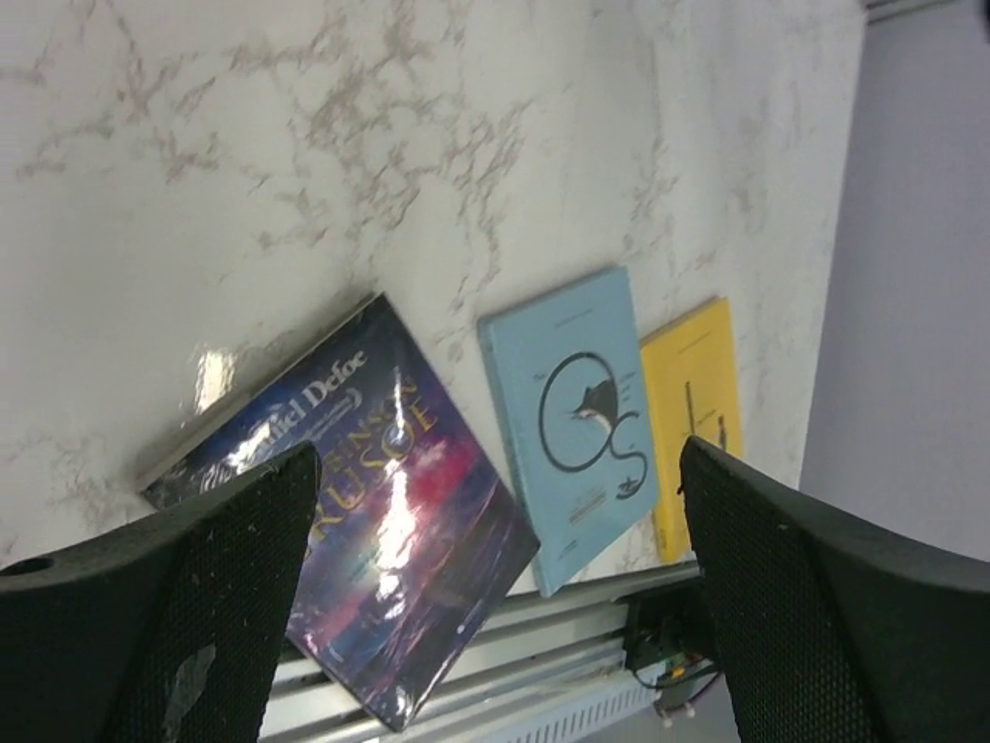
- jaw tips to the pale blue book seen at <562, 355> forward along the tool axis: 20.6 centimetres
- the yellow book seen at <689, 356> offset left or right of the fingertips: right: 17.0 centimetres
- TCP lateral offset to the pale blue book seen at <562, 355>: right: 4.4 centimetres
